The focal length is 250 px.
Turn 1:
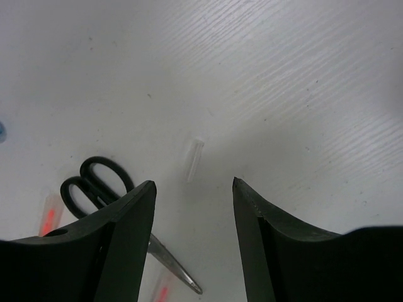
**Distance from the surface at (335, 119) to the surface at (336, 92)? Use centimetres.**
1.8

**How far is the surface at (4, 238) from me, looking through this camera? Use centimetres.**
24.7

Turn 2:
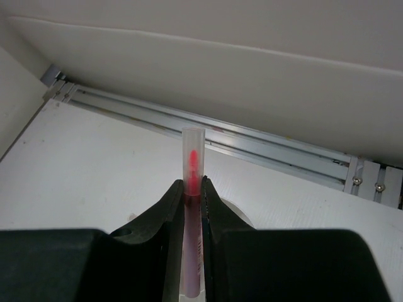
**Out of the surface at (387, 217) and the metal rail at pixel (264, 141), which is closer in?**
surface at (387, 217)

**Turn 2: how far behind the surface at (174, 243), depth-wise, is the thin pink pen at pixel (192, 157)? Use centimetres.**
4.9

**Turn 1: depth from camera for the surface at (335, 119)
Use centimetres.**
17.2

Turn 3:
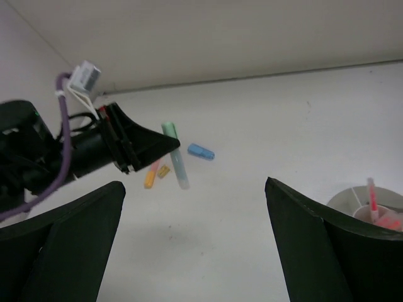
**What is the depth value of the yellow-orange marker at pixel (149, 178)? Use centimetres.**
68.8

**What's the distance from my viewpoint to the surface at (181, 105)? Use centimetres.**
82.6

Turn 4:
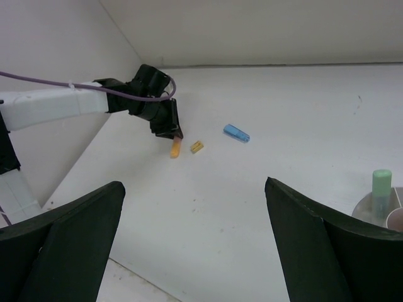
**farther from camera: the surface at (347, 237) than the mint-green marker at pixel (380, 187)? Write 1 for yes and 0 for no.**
0

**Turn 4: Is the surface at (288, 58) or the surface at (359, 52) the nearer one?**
surface at (359, 52)

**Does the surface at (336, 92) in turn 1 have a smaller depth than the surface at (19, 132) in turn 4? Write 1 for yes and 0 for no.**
1

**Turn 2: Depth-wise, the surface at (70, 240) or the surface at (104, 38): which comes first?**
surface at (70, 240)

